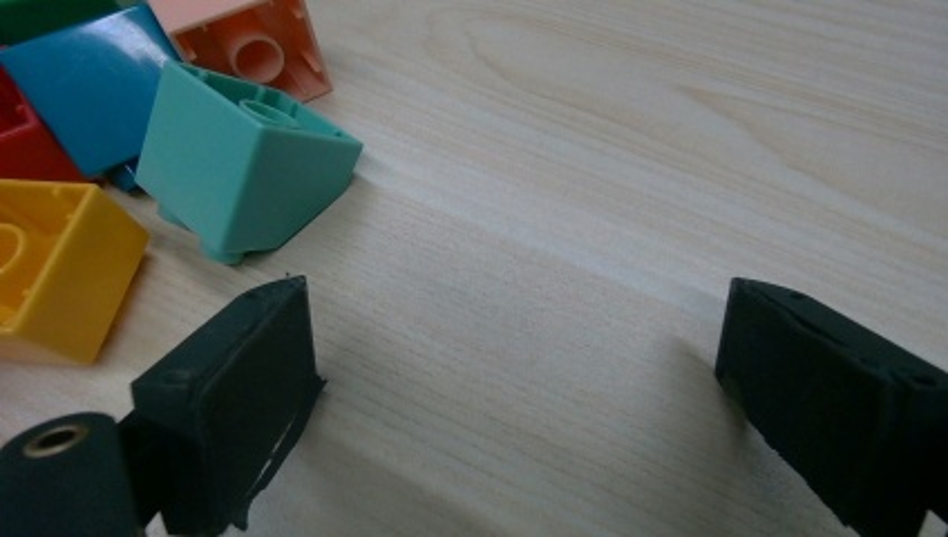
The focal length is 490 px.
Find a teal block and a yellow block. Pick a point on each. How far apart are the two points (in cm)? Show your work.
Teal block: at (249, 162), depth: about 9.5 cm
Yellow block: at (74, 240), depth: about 9.1 cm
Gap in the image plane: about 3.5 cm
Depth gap = 9.5 - 9.1 = 0.4 cm
Straight-line distance = sqrt(gap in the image plane^2 + depth gap^2) = sqrt(3.5^2 + 0.4^2) = 3.5 cm
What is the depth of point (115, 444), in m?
0.050
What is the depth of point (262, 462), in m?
0.069
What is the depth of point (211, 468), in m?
0.057
